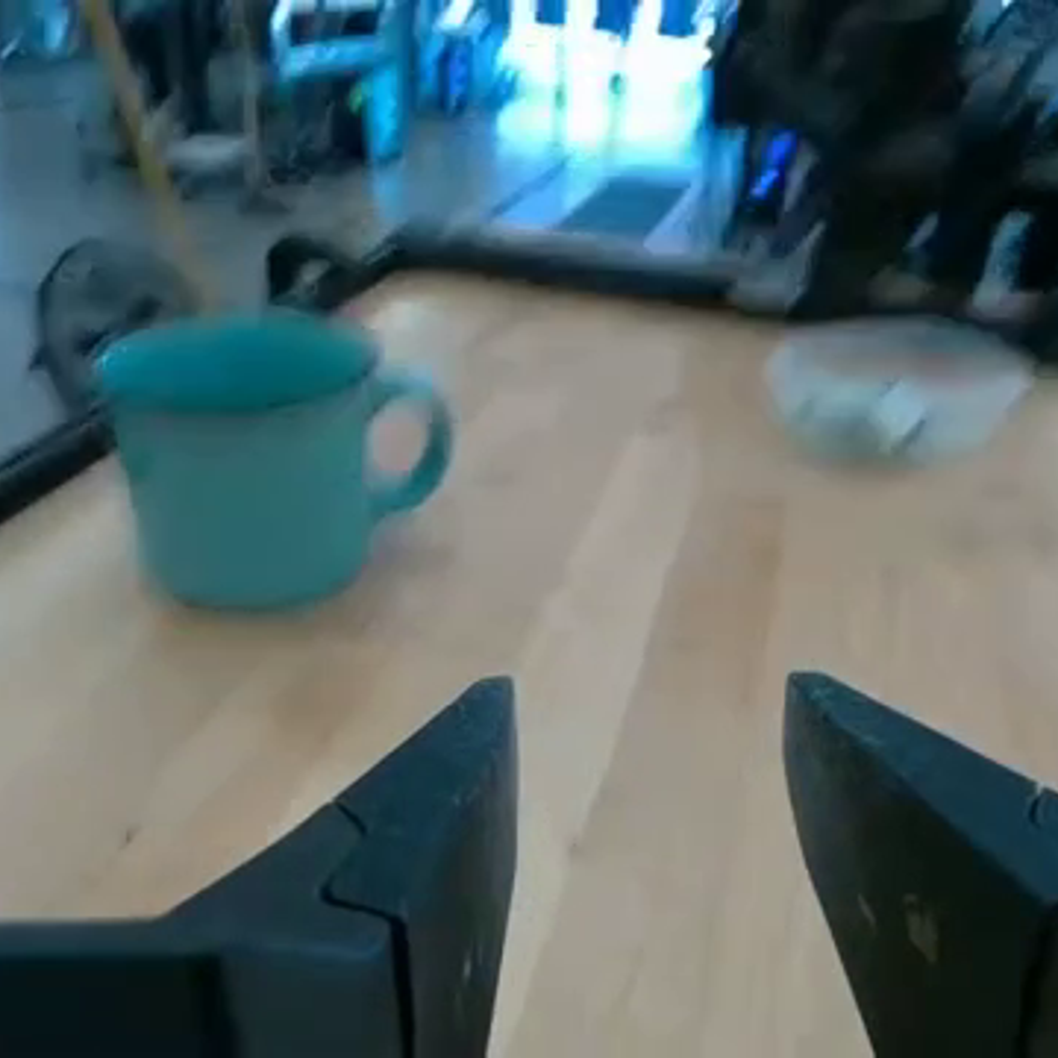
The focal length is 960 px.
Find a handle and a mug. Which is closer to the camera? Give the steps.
Handle: pixel (404, 383), depth: about 41.0 cm
Mug: pixel (260, 495), depth: about 35.9 cm
Comparison: 35.9 < 41.0
Answer: mug
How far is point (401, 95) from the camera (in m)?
4.55
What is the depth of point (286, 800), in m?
0.31
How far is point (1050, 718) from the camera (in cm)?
37.1
